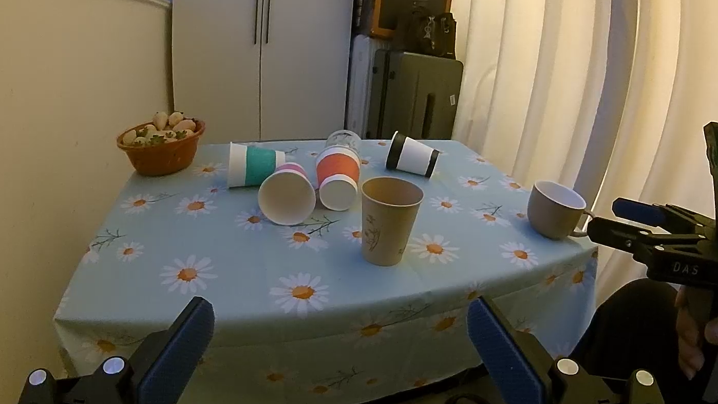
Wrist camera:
Operator: Is the tan cup at <385, 240> more than 2cm wide, edge to edge?
Robot: Yes.
Operator: Compute the norm of the vector from the tan cup at <385, 240> to the orange bowl at <159, 159>. In centimetres, please.
Robot: 41.7
Operator: Looking at this picture, how long is the tan cup at <385, 240>, in centimetres?
Robot: 10.3
Operator: I'd like the distance from the camera to the tan cup at <385, 240>. In centimetres, please.
Robot: 34.3
